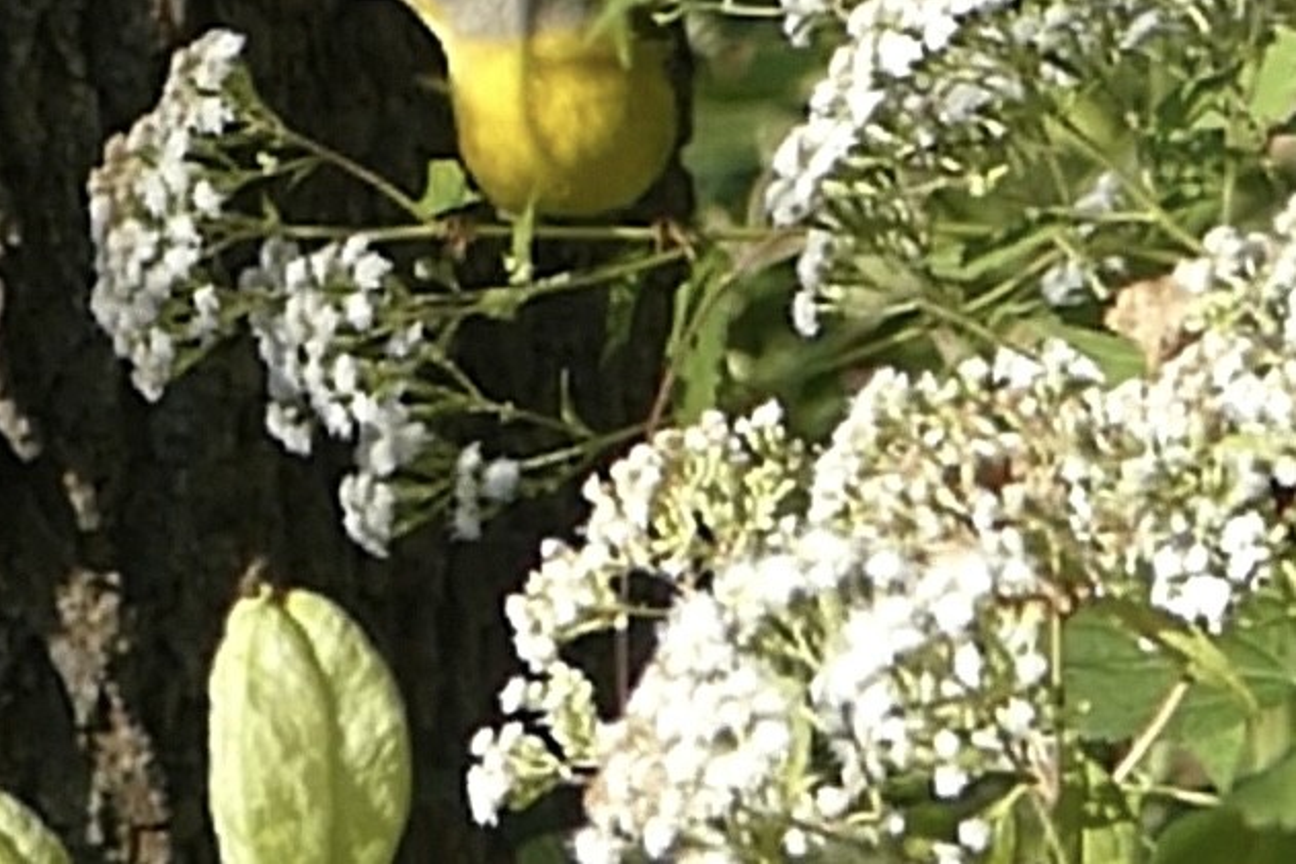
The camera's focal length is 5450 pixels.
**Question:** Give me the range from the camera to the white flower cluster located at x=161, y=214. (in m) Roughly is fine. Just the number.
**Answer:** 1.1

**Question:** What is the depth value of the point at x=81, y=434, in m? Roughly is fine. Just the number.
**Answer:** 1.4

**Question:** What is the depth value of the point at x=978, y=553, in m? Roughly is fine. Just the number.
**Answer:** 0.9

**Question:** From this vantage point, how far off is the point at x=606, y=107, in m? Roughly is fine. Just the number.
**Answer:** 1.5

